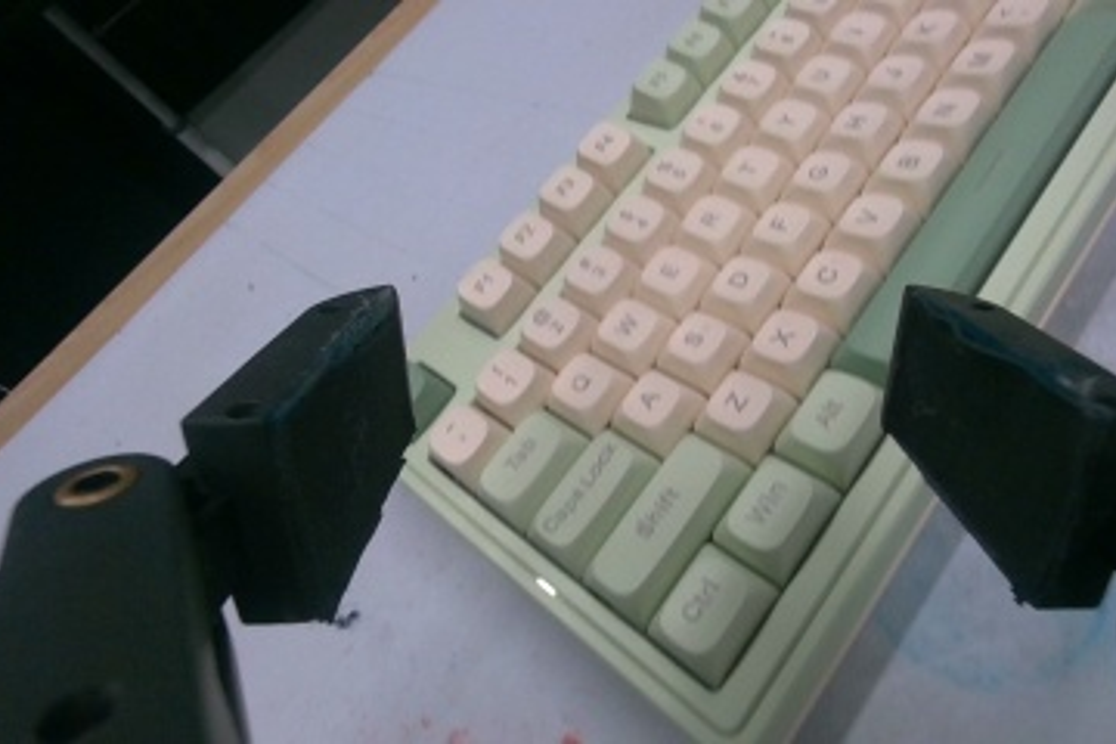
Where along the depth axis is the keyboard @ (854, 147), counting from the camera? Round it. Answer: Maybe 18 cm.
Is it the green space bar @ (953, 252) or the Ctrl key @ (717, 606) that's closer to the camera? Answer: That would be the Ctrl key.
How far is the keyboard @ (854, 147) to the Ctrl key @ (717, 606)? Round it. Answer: Estimated: 12 cm.
